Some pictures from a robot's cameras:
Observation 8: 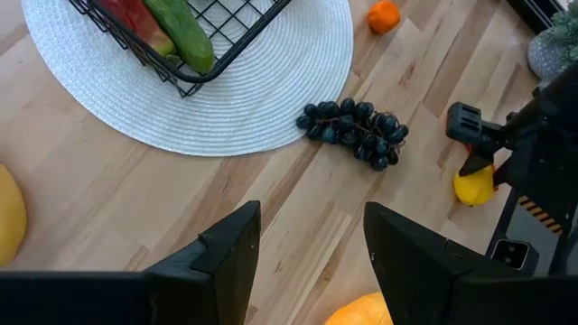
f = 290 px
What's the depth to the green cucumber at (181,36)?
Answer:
299 mm
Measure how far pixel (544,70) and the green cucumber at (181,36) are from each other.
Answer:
612 mm
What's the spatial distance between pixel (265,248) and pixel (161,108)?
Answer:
196 mm
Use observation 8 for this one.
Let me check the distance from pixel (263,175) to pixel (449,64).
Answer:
365 mm
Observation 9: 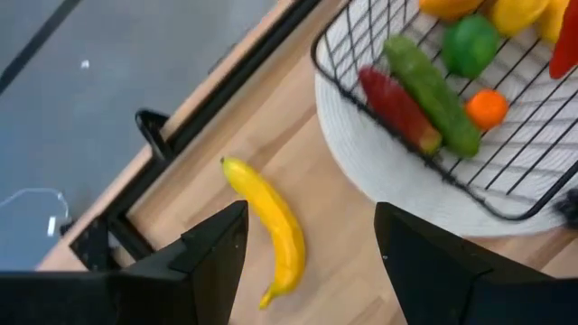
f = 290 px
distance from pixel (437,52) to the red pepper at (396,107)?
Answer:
97 mm
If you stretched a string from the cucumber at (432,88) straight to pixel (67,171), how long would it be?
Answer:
1677 mm
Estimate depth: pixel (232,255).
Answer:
84 mm
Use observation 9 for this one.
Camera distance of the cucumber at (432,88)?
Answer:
317 mm
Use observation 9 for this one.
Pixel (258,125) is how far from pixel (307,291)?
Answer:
221 mm
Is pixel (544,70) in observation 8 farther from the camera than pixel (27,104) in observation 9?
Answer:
nope
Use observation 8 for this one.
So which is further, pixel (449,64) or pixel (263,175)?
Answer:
pixel (449,64)
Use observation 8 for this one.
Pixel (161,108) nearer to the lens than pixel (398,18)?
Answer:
yep
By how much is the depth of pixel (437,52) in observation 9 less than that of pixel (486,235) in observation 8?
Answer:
105 mm
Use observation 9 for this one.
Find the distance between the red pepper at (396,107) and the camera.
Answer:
328 mm
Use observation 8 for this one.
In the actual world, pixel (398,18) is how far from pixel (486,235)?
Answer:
358 mm
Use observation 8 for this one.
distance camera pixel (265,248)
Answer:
342 mm
